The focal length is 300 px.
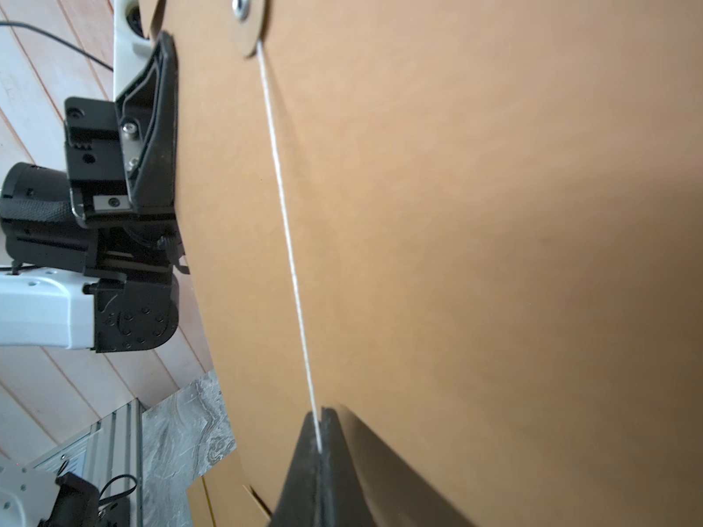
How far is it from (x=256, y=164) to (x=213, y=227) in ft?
0.177

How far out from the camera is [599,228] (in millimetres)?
36

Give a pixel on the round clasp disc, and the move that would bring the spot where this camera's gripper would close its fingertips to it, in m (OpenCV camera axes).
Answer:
(244, 22), offset (-0.020, -0.110, -0.019)

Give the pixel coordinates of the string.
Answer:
(288,246)

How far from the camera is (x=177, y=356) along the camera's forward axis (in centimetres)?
64.2

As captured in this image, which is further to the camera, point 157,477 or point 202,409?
point 202,409

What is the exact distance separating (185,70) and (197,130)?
0.022 m

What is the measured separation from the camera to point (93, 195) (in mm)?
158

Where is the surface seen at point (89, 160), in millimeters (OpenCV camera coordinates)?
(-154, -57, 157)

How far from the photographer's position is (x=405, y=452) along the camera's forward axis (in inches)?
3.01

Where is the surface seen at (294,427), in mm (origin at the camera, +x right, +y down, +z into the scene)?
(-25, 64, 123)

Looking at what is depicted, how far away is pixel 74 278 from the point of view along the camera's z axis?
21.4 centimetres

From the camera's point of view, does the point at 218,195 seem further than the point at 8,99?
No

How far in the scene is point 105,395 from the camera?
1.852 feet

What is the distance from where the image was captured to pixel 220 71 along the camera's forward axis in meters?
0.093

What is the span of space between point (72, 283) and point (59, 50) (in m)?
0.465

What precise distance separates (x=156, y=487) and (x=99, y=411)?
9.93 inches

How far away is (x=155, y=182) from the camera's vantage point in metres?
0.151

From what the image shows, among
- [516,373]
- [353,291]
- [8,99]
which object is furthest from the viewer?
[8,99]
